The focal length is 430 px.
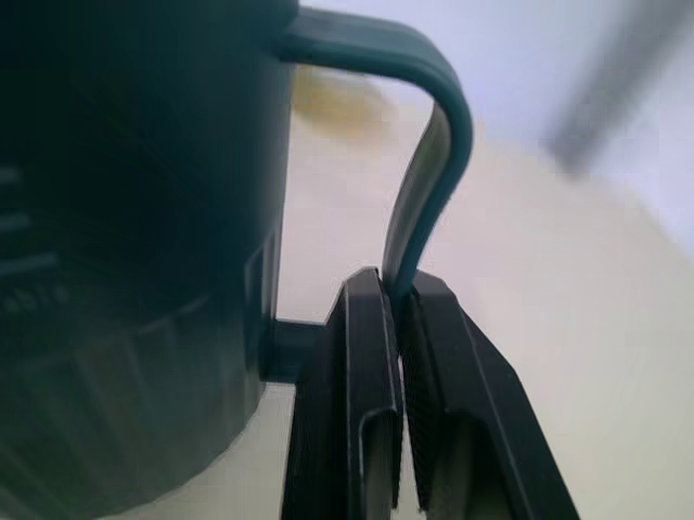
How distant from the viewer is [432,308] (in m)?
0.072

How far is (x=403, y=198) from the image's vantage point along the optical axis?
7.7cm

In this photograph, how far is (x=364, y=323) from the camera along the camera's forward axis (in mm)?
69

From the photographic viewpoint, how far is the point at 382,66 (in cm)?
5.8

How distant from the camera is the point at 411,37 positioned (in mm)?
62

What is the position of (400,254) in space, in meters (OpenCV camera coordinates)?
(0.010, -0.001, 0.075)

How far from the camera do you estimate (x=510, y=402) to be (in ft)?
0.202

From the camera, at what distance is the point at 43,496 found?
0.082 m

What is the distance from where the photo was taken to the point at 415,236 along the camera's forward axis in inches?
2.85

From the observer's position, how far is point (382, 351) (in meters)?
0.065
